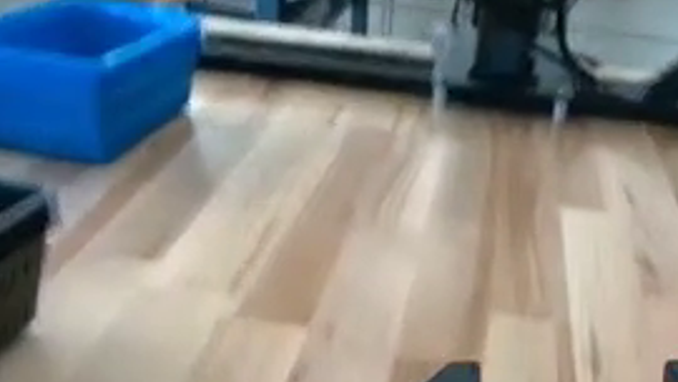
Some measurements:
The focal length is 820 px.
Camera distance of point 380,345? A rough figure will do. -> about 385 millimeters
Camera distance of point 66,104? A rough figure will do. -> about 540 millimeters
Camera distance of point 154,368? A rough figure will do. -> about 369 millimeters
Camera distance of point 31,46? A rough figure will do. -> about 626 millimeters
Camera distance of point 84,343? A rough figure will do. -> about 385 millimeters
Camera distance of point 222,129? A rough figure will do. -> about 628 millimeters
